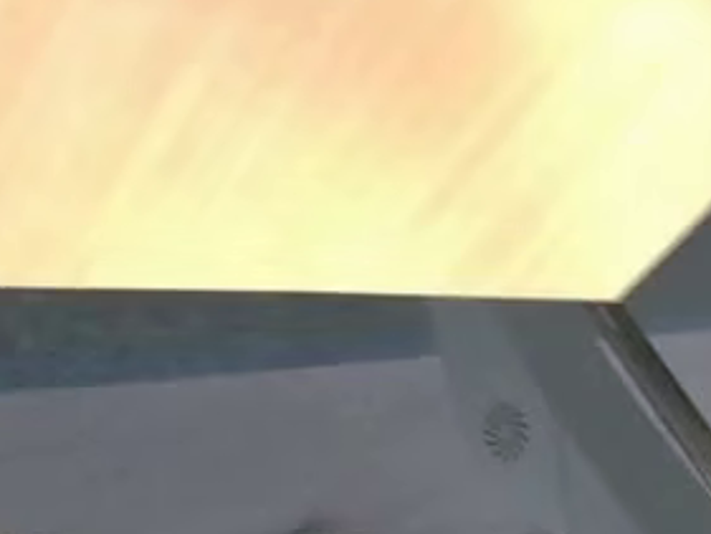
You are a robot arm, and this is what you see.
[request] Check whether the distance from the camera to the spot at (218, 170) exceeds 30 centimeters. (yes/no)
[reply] Yes.
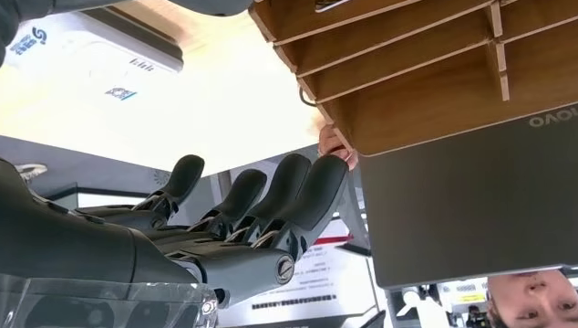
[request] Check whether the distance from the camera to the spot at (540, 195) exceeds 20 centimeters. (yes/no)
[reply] Yes.
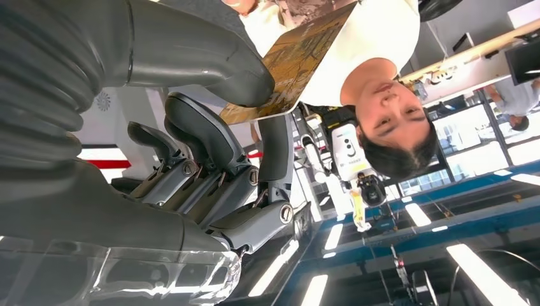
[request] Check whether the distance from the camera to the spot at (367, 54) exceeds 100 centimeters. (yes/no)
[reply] No.
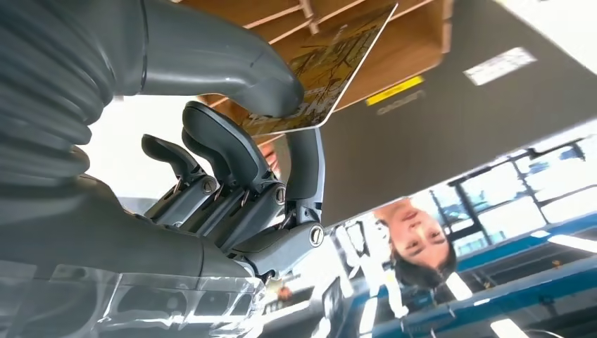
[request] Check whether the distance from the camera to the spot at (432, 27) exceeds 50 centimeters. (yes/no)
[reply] No.
